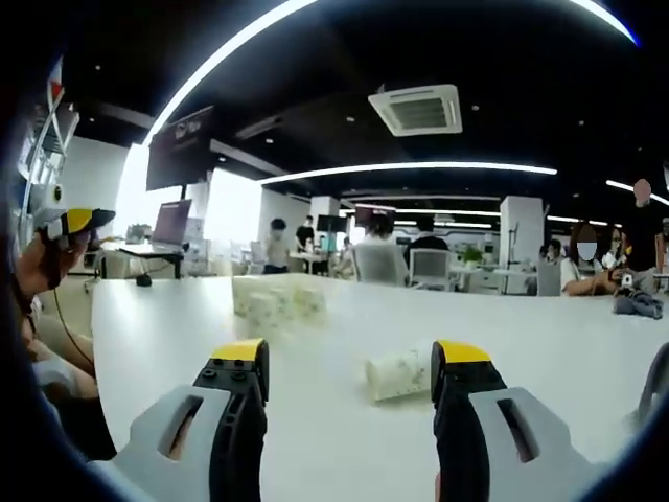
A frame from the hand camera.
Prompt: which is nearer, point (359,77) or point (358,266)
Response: point (358,266)

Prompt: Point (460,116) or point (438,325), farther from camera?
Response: point (460,116)

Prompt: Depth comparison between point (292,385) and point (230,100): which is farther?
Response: point (230,100)

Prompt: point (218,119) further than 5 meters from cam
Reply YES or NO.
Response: NO

